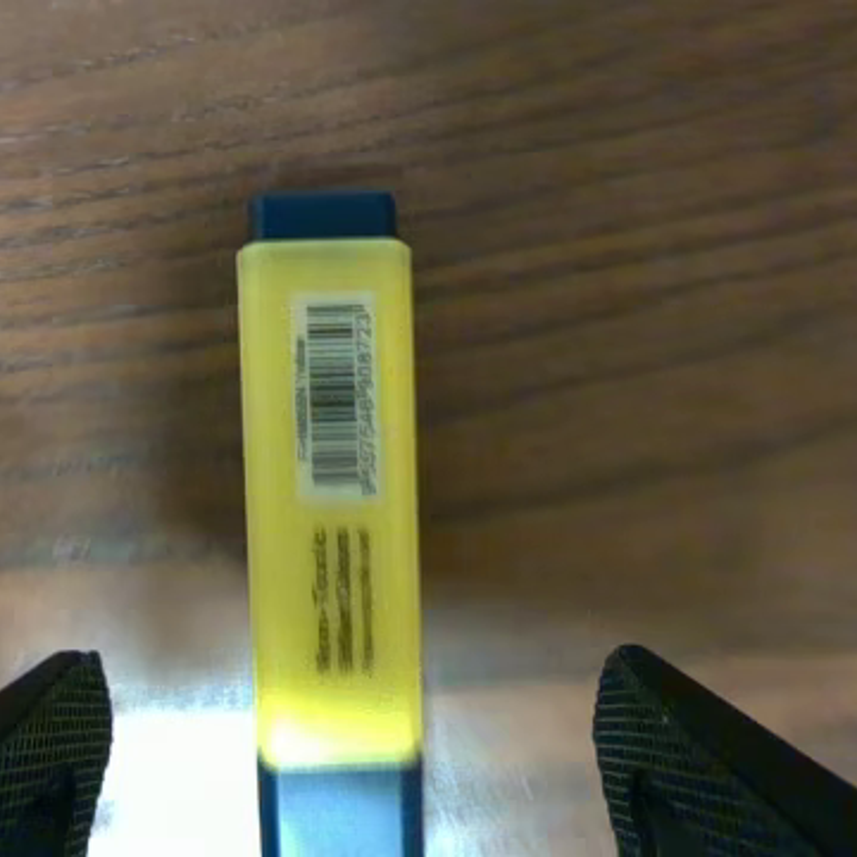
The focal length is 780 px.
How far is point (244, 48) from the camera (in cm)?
12.4
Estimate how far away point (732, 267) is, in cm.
12.5
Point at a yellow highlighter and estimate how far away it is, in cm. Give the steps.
Location: (327, 353)
Edges: (247, 527), (414, 522)
Size in pixels = √((414 − 247)² + (527 − 522)²) = 167 px
Real size ≈ 2.4 cm
Depth = focal length × real size / size in pixels = 780 × 2.4 / 167 = 11.2 cm
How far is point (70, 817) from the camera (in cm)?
8.5
